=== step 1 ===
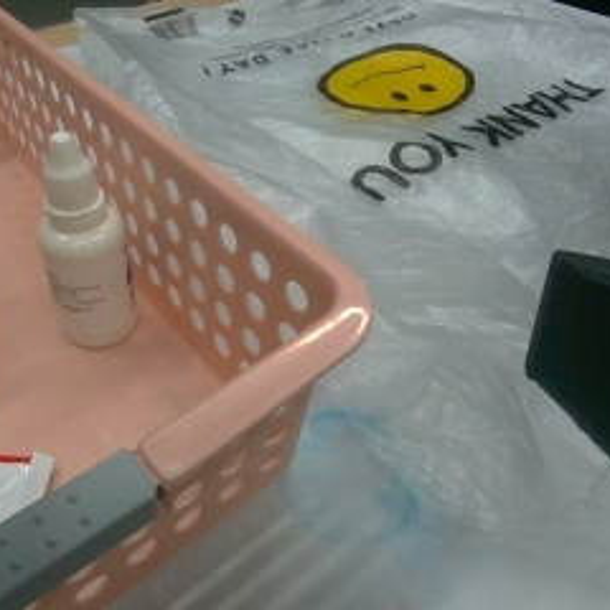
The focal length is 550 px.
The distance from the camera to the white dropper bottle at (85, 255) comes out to 7.3 in.
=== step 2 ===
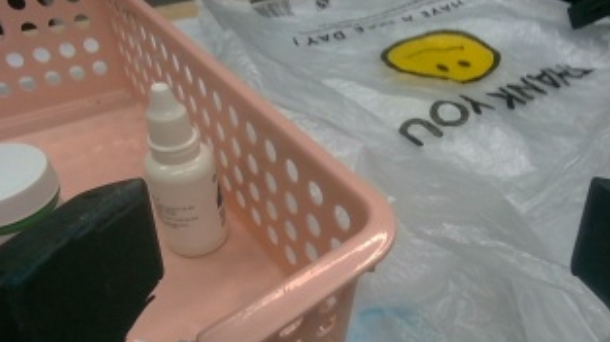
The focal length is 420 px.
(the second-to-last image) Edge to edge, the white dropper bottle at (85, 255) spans 1.1 in.
